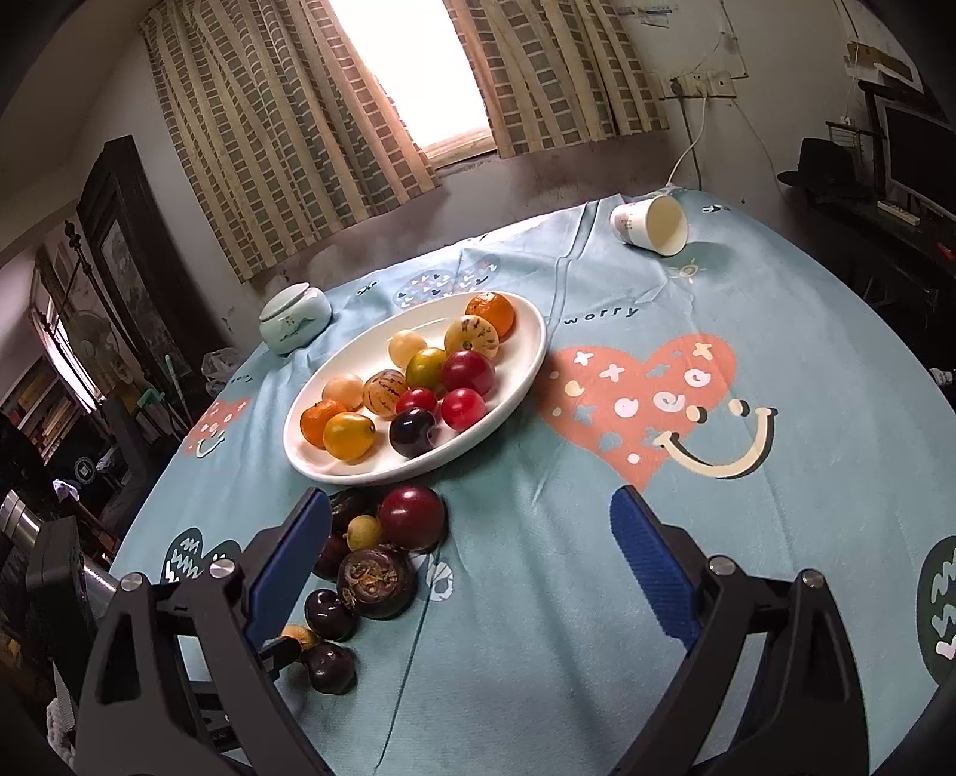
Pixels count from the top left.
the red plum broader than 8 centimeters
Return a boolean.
False
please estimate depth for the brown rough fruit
Depth: 17.8 centimeters.
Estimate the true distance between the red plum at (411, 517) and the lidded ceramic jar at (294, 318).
About 47.2 centimeters, straight-line.
